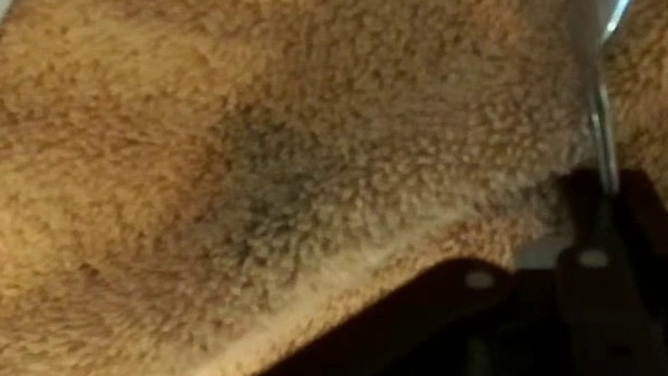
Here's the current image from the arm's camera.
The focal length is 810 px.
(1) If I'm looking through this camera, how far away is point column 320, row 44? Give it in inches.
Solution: Its depth is about 6.5 in.
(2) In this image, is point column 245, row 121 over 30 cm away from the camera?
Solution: Nope
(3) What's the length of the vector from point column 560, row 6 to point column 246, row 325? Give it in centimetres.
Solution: It's about 9.0 cm.
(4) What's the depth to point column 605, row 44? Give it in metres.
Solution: Roughly 0.151 m from the viewpoint.
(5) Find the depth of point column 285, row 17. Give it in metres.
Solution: Roughly 0.163 m.
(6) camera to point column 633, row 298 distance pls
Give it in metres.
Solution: Maybe 0.111 m.
